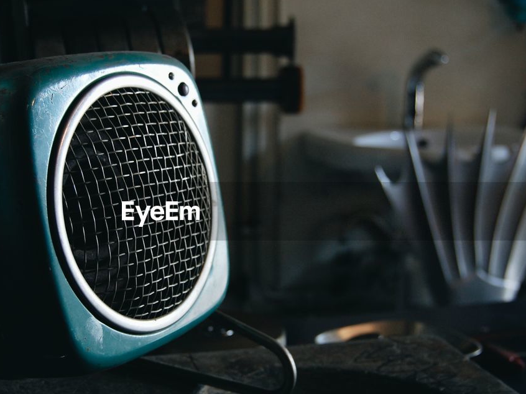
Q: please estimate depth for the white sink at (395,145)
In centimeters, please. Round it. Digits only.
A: 205
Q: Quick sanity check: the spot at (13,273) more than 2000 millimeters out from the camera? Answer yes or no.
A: No.
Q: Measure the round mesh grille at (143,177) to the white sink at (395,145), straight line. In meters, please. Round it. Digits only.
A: 1.31
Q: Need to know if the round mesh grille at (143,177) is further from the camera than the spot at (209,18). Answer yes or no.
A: No.
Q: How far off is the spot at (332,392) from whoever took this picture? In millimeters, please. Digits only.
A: 926
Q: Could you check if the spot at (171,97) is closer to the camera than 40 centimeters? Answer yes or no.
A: No.
